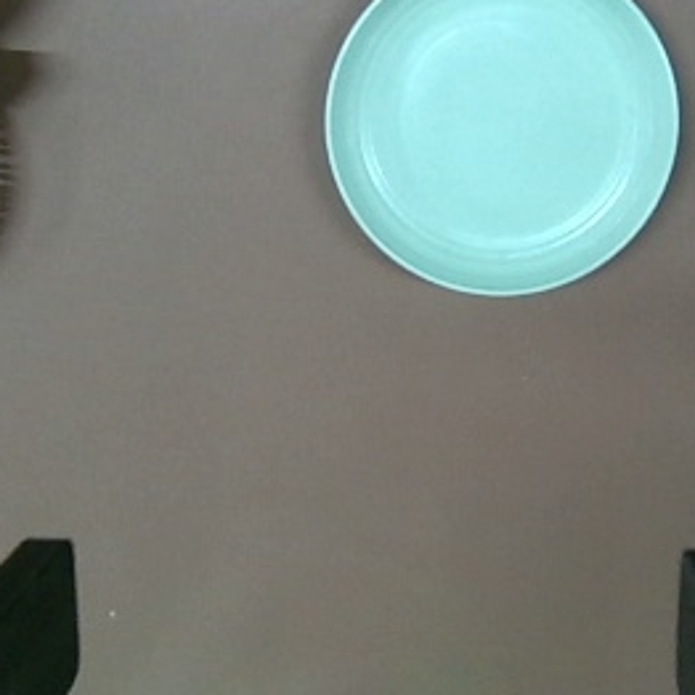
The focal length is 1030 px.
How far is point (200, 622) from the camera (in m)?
0.690
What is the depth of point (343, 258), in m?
0.628
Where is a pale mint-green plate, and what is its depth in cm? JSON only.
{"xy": [502, 86], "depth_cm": 59.7}
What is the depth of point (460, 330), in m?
0.635
